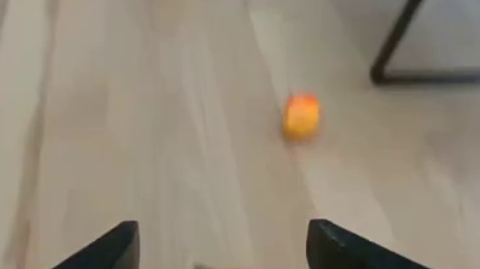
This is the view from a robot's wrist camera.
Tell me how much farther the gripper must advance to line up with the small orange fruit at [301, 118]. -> Looks like 21 centimeters.
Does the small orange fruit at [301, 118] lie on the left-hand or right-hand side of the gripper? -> Right.
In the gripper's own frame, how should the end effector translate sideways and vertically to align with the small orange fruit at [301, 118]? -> It's 8 centimeters to the right and 2 centimeters down.
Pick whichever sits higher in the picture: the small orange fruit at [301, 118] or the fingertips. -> In the picture, the small orange fruit at [301, 118] appears higher than the fingertips.
